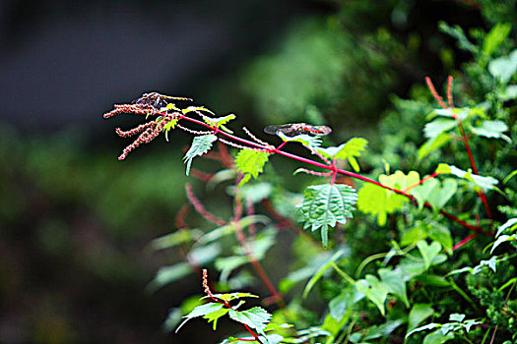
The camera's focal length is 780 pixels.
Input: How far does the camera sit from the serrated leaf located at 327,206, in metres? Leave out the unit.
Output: 0.52
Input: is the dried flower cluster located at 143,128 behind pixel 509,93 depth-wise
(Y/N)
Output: N
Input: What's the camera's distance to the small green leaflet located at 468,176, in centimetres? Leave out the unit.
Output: 55
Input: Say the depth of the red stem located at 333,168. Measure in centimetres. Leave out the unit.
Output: 54
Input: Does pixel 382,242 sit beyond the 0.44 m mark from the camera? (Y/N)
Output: Y
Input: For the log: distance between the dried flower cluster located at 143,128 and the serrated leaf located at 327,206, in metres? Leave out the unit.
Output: 0.13
